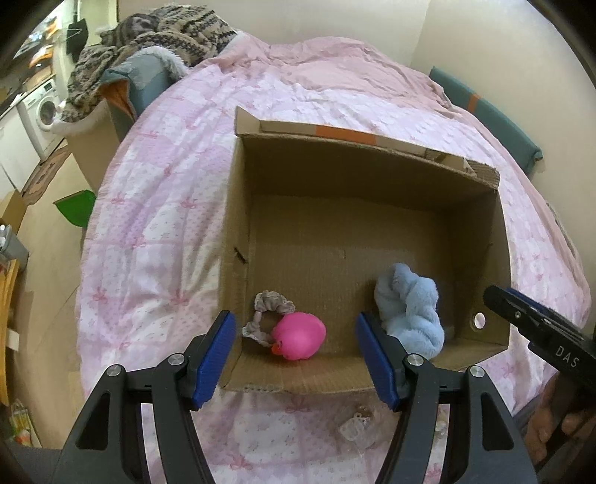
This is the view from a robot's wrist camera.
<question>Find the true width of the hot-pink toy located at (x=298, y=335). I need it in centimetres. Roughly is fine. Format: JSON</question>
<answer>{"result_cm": 4}</answer>
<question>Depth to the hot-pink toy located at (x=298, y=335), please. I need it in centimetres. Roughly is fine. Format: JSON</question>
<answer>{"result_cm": 18}</answer>
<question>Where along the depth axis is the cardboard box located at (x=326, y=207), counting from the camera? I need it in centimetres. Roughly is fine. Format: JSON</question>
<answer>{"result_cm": 26}</answer>
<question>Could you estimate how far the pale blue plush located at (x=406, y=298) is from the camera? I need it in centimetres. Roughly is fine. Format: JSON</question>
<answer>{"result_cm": 20}</answer>
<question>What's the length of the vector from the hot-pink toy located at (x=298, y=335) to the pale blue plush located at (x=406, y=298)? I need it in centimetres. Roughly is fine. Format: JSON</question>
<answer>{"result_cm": 11}</answer>
